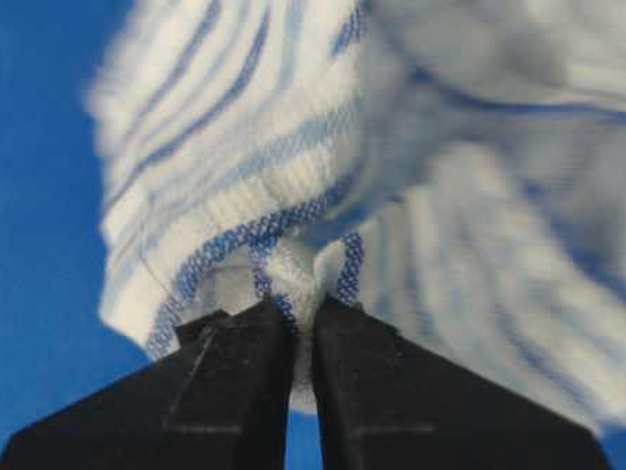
depth from camera for the surface at x=433, y=302
(1) 0.912 m
(2) 0.241 m
(3) 0.586 m
(4) 0.376 m
(2)
Camera distance of the surface at x=561, y=30?
(1) 0.415 m
(2) 0.160 m
(3) 0.257 m
(4) 0.669 m
(3)
Report the depth value at the surface at x=130, y=362.
(1) 0.251 m
(2) 0.119 m
(1)
How much distance separates the camera from the surface at x=67, y=39?
(1) 0.257 m
(2) 0.549 m
(1)
Depth of the surface at x=442, y=290 from the viewer?
(1) 0.112 m
(2) 0.242 m
(2)
